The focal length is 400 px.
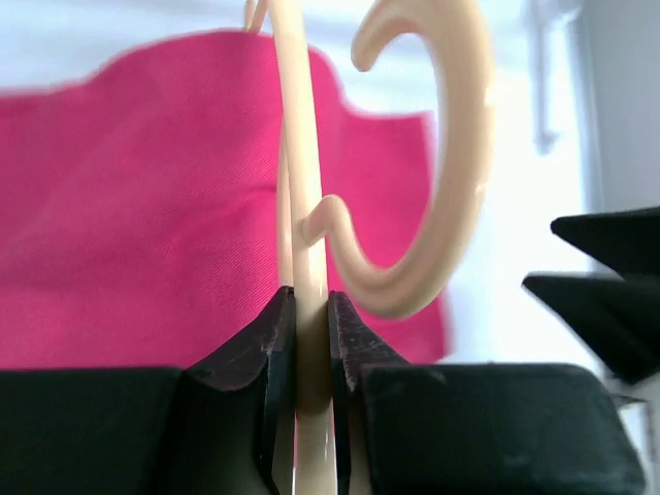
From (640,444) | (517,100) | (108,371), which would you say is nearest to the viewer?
(108,371)

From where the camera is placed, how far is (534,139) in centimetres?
52.2

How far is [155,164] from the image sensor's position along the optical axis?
28.4 centimetres

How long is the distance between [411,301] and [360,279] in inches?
0.77

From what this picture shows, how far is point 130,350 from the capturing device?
273 mm

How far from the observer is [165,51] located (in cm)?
29.7

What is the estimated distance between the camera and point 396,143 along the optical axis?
0.42 m

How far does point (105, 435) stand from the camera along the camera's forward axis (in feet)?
0.10

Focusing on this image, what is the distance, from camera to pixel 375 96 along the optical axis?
16.40 inches

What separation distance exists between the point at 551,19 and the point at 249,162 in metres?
0.47

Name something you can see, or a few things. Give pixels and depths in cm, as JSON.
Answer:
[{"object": "trousers", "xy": [135, 206], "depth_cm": 27.8}]

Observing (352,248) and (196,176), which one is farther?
(196,176)

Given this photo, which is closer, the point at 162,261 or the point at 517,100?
the point at 162,261

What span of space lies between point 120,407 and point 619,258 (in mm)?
332

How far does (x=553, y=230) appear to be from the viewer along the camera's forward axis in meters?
0.30

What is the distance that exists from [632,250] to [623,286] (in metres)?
0.08

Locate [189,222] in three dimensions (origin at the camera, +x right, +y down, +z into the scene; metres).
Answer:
(-0.104, -0.023, 0.292)

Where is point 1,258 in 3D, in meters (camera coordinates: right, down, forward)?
(-0.216, 0.003, 0.260)
